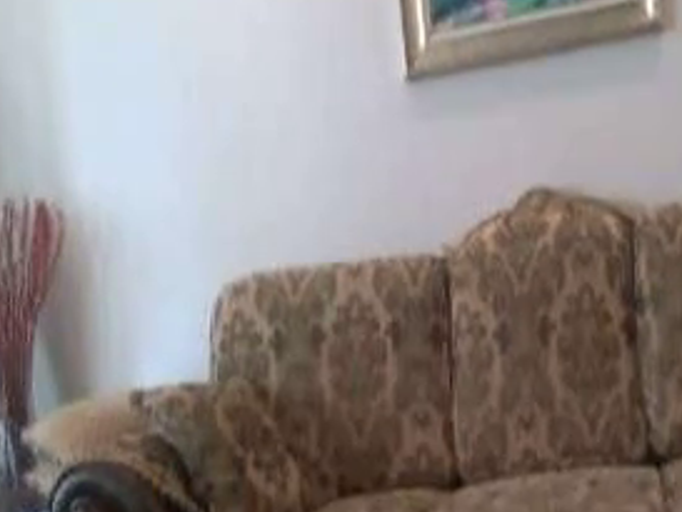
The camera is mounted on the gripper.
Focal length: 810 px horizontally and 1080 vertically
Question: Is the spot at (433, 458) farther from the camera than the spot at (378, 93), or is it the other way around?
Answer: spot at (378, 93)

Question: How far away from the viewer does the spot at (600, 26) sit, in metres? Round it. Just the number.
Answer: 2.5

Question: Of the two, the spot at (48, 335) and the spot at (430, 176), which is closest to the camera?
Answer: spot at (430, 176)

